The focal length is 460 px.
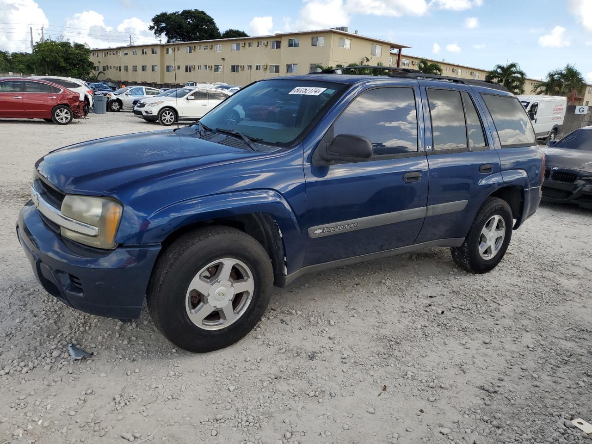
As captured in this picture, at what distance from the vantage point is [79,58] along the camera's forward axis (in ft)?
208

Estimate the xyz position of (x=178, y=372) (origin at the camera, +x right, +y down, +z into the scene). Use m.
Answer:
(-0.72, 0.92, 2.83)

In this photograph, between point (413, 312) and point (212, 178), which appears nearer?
point (212, 178)

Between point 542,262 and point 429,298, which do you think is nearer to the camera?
point 429,298

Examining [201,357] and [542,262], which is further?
[542,262]

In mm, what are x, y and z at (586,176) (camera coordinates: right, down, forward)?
(4908, -761, 7828)

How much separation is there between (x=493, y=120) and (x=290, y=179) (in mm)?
2485

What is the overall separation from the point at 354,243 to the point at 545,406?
1591mm

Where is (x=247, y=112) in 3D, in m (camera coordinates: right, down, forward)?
(-0.40, -0.89, 3.79)

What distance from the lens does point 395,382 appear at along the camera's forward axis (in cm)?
286

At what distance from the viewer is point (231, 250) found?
2828mm

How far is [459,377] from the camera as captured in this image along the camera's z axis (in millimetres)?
2957

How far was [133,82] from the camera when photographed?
225ft

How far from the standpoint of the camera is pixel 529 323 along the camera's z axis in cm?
373

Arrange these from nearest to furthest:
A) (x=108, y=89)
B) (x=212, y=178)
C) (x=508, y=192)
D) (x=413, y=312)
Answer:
(x=212, y=178)
(x=413, y=312)
(x=508, y=192)
(x=108, y=89)

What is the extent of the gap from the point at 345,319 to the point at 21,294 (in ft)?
8.28

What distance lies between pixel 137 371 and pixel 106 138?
6.54ft

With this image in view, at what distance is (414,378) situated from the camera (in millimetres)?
2914

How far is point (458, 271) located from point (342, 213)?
6.69ft

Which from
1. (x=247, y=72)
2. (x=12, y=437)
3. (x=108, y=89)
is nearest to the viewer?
(x=12, y=437)

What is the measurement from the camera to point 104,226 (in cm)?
254

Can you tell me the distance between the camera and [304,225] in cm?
314

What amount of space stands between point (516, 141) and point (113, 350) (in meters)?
4.15
